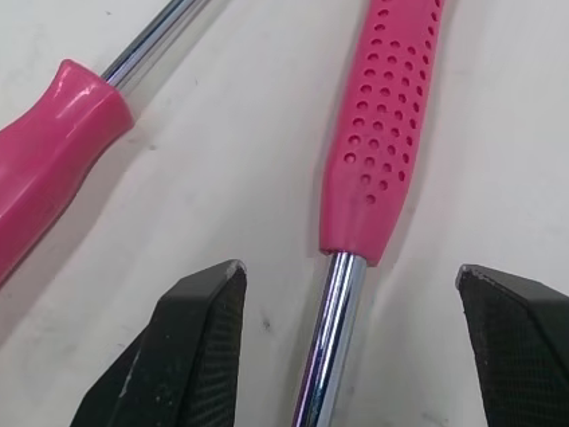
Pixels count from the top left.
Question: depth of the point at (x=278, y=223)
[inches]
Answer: Approximately 5.2 in

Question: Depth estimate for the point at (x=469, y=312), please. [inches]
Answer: Approximately 4.2 in

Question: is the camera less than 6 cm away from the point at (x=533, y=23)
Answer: No

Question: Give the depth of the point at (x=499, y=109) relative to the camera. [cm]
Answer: Approximately 14.0 cm

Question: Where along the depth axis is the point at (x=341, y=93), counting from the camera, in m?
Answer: Approximately 0.143 m

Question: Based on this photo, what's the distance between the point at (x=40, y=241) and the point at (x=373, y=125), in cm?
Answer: Approximately 8.5 cm

